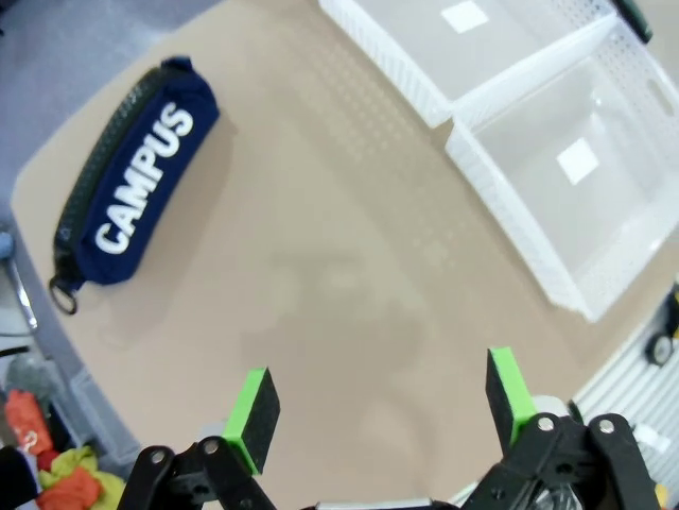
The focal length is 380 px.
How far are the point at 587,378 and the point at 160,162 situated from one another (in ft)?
1.622

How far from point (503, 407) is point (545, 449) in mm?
30

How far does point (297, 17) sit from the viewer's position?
14.31 inches

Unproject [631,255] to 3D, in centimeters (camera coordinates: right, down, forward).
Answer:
(28.8, -0.5, 30.7)

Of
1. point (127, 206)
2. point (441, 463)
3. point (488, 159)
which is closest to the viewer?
point (488, 159)

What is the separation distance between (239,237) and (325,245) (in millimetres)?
81

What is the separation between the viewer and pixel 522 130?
1.173 feet

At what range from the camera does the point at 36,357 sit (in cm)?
119.9

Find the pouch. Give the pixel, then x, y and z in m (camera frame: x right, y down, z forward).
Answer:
[139,174], at (-0.188, -0.080, 0.318)

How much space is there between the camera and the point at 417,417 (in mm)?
346

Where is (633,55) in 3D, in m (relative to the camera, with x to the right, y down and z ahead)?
(0.342, -0.240, 0.309)

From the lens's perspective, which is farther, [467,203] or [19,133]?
[19,133]

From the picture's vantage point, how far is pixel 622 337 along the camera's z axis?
13.86 inches

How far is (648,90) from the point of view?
0.320 m

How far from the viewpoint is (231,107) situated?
357 mm

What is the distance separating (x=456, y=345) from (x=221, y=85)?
1.155 feet

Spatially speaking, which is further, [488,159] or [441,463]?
[441,463]

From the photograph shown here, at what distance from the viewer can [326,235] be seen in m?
0.353
